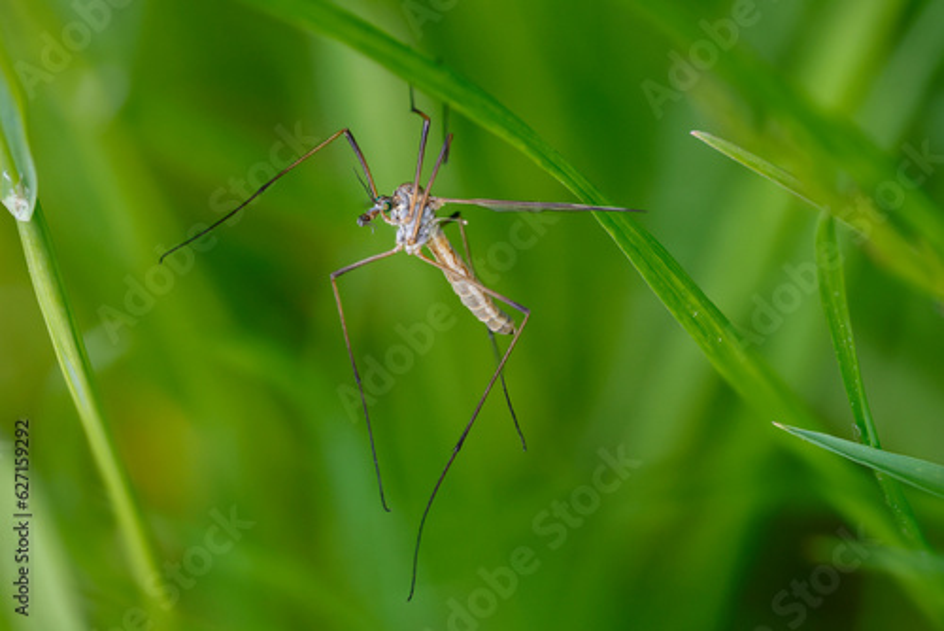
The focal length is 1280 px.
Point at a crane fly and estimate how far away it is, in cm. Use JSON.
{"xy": [440, 257], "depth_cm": 11.5}
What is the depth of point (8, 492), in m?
0.102
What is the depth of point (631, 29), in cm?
13.2
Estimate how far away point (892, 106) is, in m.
0.116
